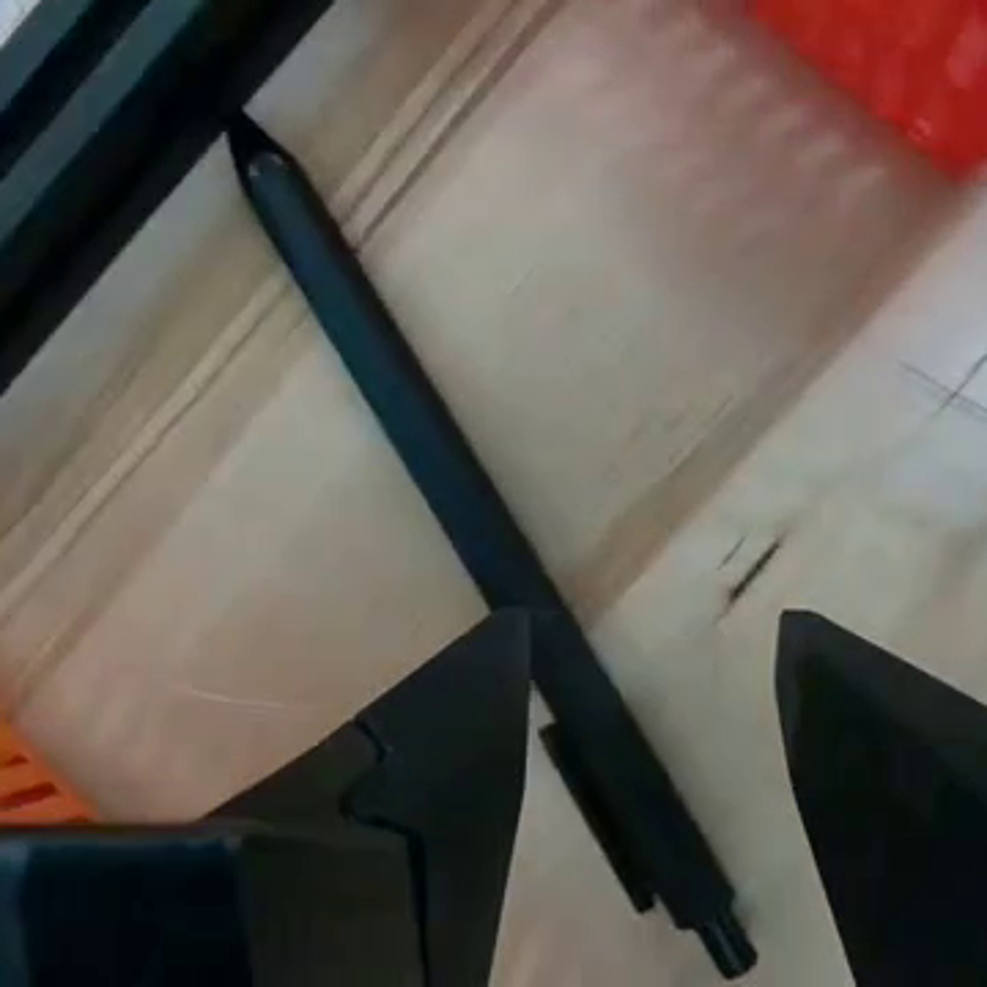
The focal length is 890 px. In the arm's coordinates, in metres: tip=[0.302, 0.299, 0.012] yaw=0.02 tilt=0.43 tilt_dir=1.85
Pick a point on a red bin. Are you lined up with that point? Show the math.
Red bin: at (985, 72)
Where the gripper would land: (673, 640)
Offset right in the image ≈ 0.034 m
Offset up in the image ≈ 0.063 m
Image right, in the arm's axes = (cos(yaw), sin(yaw)) = (cos(0.02), sin(0.02)) = (1.000, 0.020)
Image up, in the arm's axes = (-sin(yaw), cos(yaw)) = (-0.020, 1.000)
Move = offset right × image right + offset up × image up = 0.034 × (1.000, 0.020) + 0.063 × (-0.020, 1.000) = (0.033, 0.064) m
Goal = tip + move = (0.302, 0.299) + (0.033, 0.064) = (0.335, 0.363) m
Length of the move = √(0.033² + 0.064²) = 0.072 m
Lined up (within 0.02 m)? 0.072 ≥ 0.02, so no
